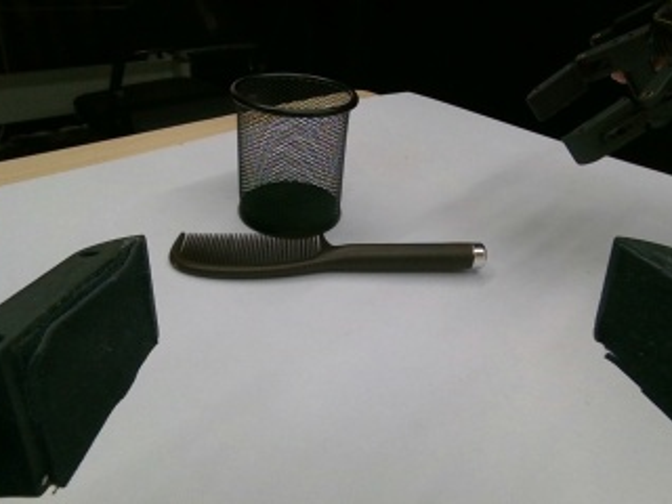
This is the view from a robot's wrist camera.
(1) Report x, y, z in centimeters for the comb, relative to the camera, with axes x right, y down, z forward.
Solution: (-9.4, 0.2, 31.3)
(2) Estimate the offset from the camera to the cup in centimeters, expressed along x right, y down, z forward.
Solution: (-3.7, -4.2, 32.8)
